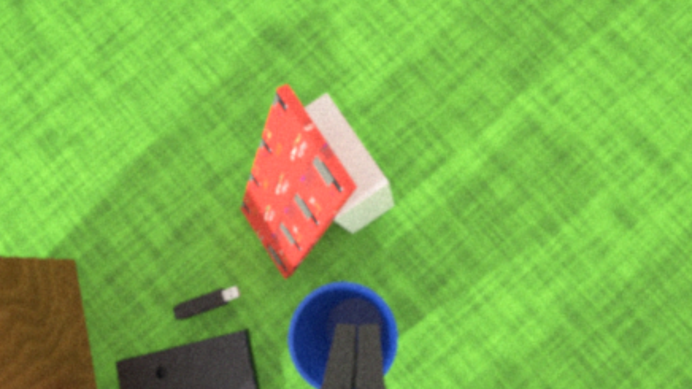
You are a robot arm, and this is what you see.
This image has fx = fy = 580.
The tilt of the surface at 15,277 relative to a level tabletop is 90°.
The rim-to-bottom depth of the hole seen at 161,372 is 9 mm.
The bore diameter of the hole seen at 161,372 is 9 mm.
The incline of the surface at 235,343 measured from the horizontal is 1°.
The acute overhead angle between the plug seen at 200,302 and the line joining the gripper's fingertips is 19°.
